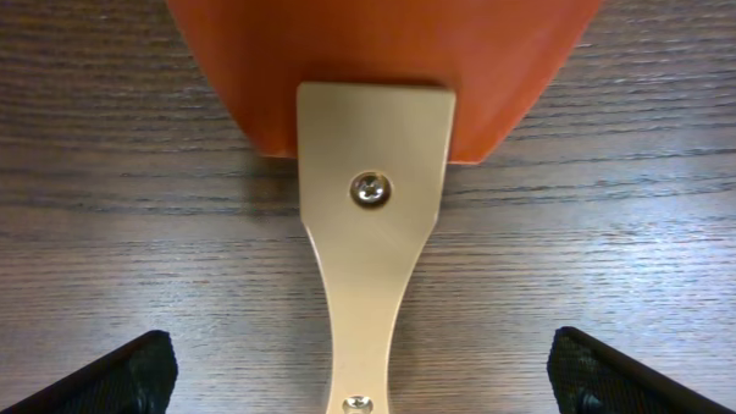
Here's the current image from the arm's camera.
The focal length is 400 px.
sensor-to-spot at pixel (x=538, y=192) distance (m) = 0.113
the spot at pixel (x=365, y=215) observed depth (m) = 0.095
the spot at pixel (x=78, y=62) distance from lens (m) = 0.096
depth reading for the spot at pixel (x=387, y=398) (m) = 0.126
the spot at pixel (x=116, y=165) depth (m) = 0.107
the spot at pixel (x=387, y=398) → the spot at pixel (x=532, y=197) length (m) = 0.077
